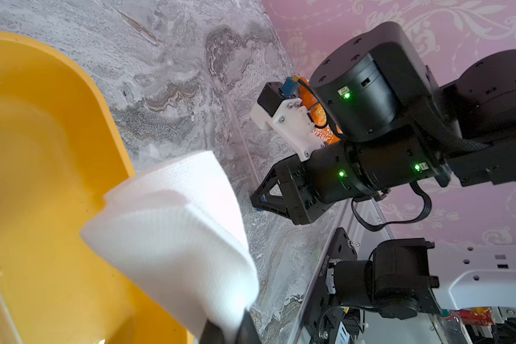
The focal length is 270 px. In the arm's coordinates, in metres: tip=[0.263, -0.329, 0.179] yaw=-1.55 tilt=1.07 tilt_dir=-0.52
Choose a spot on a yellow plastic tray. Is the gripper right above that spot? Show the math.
Yellow plastic tray: pixel (74, 68)
Spot straight below the gripper: (86, 304)
Error right in the image: about -0.052 m
Error up in the image: about 0.140 m
Image right, in the arm's axes = (cos(yaw), sin(yaw)) = (cos(-1.55), sin(-1.55)) = (0.021, -1.000)
Image up, in the arm's axes = (-sin(yaw), cos(yaw)) = (1.000, 0.021)
Move = error right * image right + error up * image up = -0.052 * (0.021, -1.000) + 0.140 * (1.000, 0.021) = (0.139, 0.055) m
Goal = tip + move = (0.263, -0.329) + (0.139, 0.055) = (0.402, -0.274) m
Length of the move = sqrt(0.139^2 + 0.055^2) = 0.149 m
Lined up (within 0.02 m)? 0.149 >= 0.02, so no
